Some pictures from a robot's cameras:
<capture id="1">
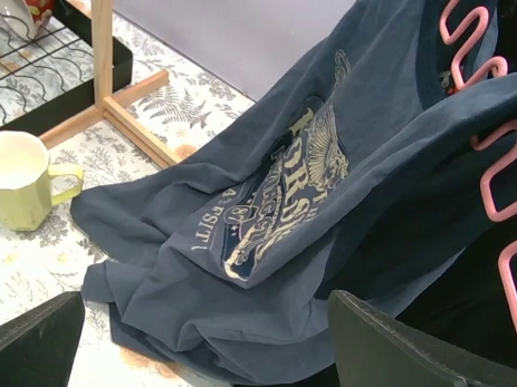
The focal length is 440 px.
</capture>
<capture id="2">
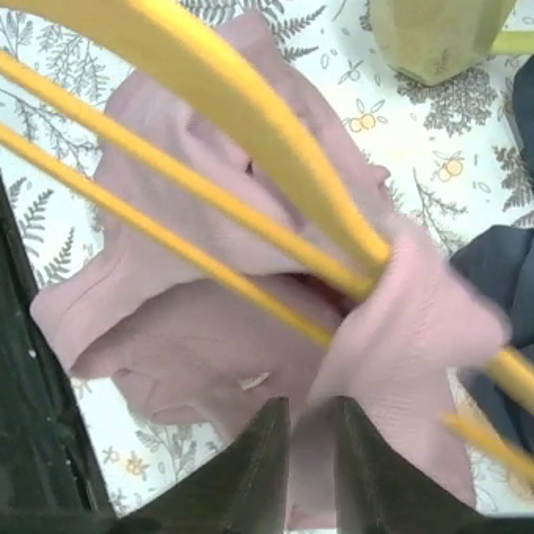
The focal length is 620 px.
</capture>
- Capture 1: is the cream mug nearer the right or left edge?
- left
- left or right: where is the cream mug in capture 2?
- right
